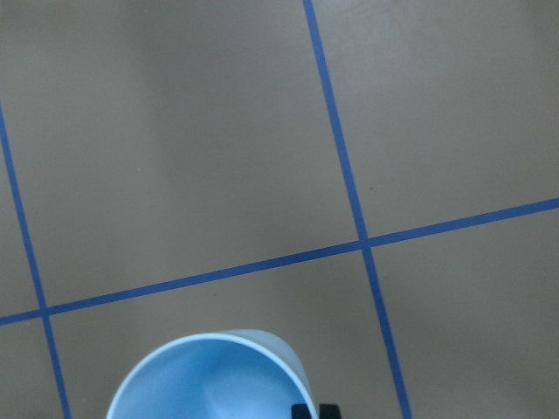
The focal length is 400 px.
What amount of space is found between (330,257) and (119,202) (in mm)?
253

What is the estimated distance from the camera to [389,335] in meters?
0.426

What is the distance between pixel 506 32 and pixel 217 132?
32.0 cm

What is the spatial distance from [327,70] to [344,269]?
21.6 centimetres

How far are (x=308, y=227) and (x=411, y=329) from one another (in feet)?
0.499

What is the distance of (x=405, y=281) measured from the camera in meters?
0.424

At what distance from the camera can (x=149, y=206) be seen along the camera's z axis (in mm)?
465

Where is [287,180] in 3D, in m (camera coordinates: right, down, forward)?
(0.009, -0.031, 0.442)

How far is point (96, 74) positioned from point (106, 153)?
0.308 ft

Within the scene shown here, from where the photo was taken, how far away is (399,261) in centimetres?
42.5

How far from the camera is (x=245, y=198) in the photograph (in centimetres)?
44.9

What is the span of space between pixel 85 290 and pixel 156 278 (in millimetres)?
92

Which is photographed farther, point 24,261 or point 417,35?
point 24,261

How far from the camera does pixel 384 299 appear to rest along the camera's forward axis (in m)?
0.427

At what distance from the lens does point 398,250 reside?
0.425 m

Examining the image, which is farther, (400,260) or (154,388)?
(400,260)

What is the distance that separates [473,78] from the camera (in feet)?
1.363

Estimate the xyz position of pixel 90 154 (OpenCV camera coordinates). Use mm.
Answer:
(-224, -63, 476)

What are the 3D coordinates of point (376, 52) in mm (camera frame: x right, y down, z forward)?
(103, -166, 429)

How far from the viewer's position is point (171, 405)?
0.205 meters

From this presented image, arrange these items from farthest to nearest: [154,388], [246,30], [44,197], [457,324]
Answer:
[44,197] → [246,30] → [457,324] → [154,388]

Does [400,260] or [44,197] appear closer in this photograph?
[400,260]

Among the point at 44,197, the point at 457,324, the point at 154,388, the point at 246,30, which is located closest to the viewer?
the point at 154,388
